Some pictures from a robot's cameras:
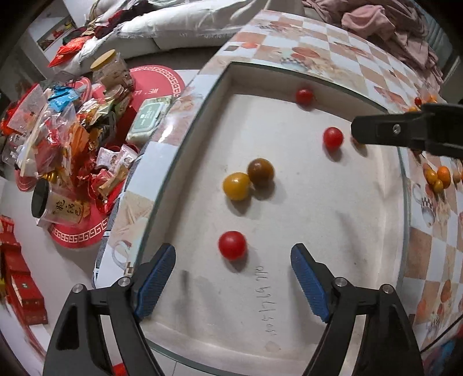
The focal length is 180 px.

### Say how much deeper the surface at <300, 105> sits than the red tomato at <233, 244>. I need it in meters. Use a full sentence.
Depth-wise, the surface at <300, 105> exceeds the red tomato at <233, 244> by 0.061 meters.

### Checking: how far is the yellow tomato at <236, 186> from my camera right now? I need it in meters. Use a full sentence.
The yellow tomato at <236, 186> appears at a camera distance of 0.134 meters.

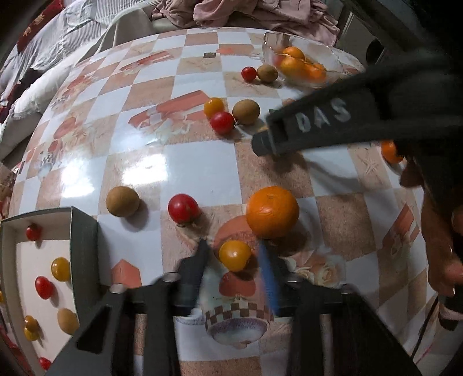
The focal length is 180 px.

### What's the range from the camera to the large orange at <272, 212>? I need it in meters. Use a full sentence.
Along the camera's viewing axis, the large orange at <272, 212> is 0.109 meters out.

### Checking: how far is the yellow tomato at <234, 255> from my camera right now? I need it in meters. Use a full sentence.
From where the picture was taken, the yellow tomato at <234, 255> is about 0.112 meters away.

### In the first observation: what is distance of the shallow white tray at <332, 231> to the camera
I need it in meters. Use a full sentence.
The z-distance from the camera to the shallow white tray at <332, 231> is 0.136 meters.

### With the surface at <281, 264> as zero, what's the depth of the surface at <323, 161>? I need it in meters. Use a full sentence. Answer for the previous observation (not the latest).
How much farther the surface at <323, 161> is than the surface at <281, 264> from the camera: 0.026 meters.

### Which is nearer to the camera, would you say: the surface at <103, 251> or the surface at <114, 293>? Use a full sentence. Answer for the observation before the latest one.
From the camera's viewpoint, the closer of the surface at <103, 251> and the surface at <114, 293> is the surface at <114, 293>.

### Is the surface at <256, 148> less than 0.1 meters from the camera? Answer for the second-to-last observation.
No

